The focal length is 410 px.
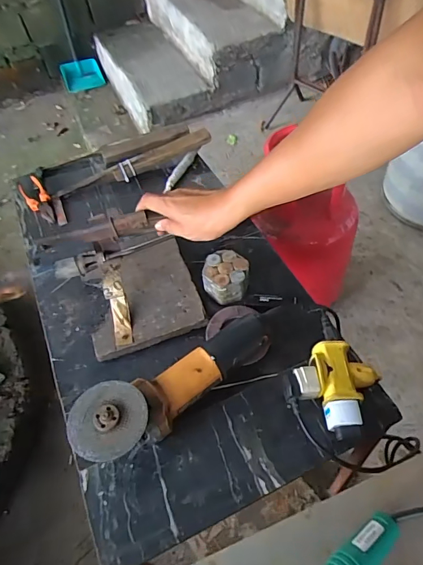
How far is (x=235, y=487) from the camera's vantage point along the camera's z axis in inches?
19.55

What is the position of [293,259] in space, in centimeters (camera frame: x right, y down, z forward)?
(20.4, -5.7, 101.2)

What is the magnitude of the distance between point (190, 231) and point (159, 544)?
0.379 metres

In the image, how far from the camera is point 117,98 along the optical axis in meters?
2.443

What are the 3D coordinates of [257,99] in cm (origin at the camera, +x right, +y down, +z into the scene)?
(23.8, -95.2, 212.9)

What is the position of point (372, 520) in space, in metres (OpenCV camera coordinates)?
(0.120, 0.177, 0.303)

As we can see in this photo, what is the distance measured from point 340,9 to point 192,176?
4.116 ft

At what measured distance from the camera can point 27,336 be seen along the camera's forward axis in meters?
1.248

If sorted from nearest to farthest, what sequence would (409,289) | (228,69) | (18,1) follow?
(409,289), (228,69), (18,1)

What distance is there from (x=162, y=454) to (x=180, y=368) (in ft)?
0.378

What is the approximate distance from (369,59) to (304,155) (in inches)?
4.23

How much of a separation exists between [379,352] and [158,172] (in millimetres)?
827

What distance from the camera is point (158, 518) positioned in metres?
0.479

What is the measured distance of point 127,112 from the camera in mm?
2374

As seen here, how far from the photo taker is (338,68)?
2.149 meters

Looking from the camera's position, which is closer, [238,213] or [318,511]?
[318,511]

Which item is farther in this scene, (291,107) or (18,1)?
(18,1)

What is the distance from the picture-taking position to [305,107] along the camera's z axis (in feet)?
6.799

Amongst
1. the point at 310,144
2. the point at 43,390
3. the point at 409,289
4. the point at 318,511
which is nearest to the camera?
the point at 318,511

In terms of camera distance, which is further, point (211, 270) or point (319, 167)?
point (211, 270)

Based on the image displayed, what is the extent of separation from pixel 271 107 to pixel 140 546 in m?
2.094

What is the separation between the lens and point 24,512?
103.1 cm

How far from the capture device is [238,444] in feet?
1.739
